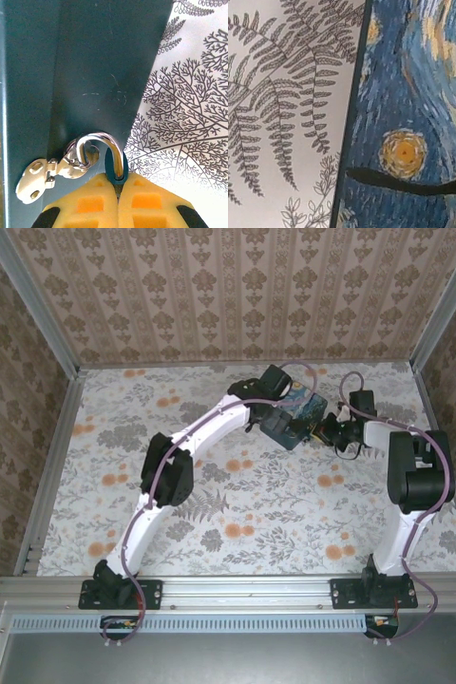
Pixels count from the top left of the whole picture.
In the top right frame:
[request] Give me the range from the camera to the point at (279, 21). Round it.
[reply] 20 cm.
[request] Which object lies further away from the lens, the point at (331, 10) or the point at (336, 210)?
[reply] The point at (331, 10).
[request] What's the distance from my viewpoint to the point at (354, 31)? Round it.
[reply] 19 cm.
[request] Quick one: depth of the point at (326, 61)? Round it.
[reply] 19 cm.
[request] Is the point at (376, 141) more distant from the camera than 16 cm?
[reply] Nope.
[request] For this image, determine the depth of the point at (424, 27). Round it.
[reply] 10 cm.
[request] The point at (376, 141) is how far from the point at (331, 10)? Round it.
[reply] 11 cm.
